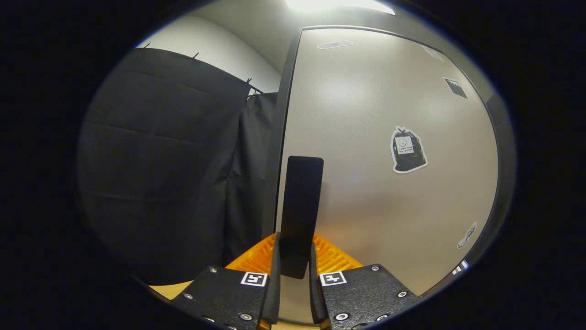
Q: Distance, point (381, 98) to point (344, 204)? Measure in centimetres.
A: 14.2
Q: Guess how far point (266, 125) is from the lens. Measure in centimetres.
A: 102.8
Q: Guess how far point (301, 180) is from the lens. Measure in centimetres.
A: 11.5
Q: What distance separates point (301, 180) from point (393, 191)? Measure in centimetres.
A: 9.5
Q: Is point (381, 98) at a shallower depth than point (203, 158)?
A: Yes.
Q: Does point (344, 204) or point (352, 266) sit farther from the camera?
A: point (344, 204)
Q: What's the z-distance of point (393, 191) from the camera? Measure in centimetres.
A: 12.1
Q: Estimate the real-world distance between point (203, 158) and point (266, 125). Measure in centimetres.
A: 52.2
